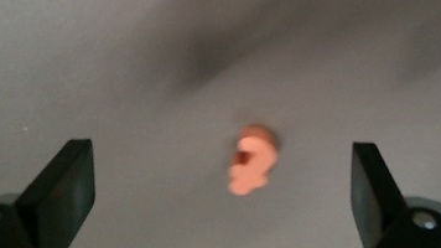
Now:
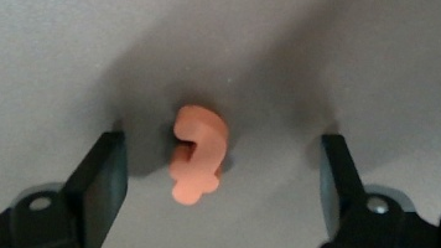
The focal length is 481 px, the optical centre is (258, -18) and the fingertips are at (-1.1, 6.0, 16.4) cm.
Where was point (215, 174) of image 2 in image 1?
[264, 172]
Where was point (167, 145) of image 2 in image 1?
[228, 153]
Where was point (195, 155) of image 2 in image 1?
[249, 158]
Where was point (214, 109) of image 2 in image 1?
[265, 127]
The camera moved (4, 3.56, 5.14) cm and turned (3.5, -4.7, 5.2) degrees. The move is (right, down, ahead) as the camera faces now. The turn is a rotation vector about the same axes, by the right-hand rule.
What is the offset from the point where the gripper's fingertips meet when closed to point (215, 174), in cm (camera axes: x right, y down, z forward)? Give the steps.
Match in image 1: (264, 172)
Lens distortion: small
Corrected for the turn = (264, 172) rotated by (-3.5, 4.7, -5.2) degrees = (323, 205)
Disparity in x = 323 − 215 = 108 px
Pixels from centre = 323 − 258 = 65 px
Depth = (focal length × move right − pixels from centre × move ahead) / disparity = (481 × 4 − 65 × 5.14) / 108 = (1924 − 334.1) / 108 = 1589.9 / 108 = 14.7 cm
Right of the camera = (x − centre x) × depth / focal length = (215 − 258) × 14.7 / 481 = -1.3 cm
Down from the camera = (y − centre y) × depth / focal length = (174 − (-18)) × 14.7 / 481 = 5.9 cm
Offset = (right, down, depth) − fingertips = (-1.3, 5.9, 14.7) − (-1.1, 6.0, 16.4) = (-0.2, -0.1, -1.7) cm
If I closed now, would that point be between the fingertips? yes
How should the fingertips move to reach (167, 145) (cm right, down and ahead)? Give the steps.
Match in image 1: (228, 153)
Lens distortion: small
Corrected for the turn = (228, 153) rotated by (-3.5, 4.7, -5.2) degrees = (285, 187)
Disparity in x = 285 − 167 = 118 px
Pixels from centre = 285 − 258 = 27 px
Depth = (focal length × move right − pixels from centre × move ahead) / disparity = (481 × 4 − 27 × 5.14) / 118 = (1924 − 138.78) / 118 = 1785.22 / 118 = 15.1 cm
Right of the camera = (x − centre x) × depth / focal length = (167 − 258) × 15.1 / 481 = -2.9 cm
Down from the camera = (y − centre y) × depth / focal length = (145 − (-18)) × 15.1 / 481 = 5.1 cm
Offset = (right, down, depth) − fingertips = (-2.9, 5.1, 15.1) − (-1.1, 6.0, 16.4) = (-1.8, -0.9, -1.3) cm
If I closed now, would that point be between the fingertips? yes
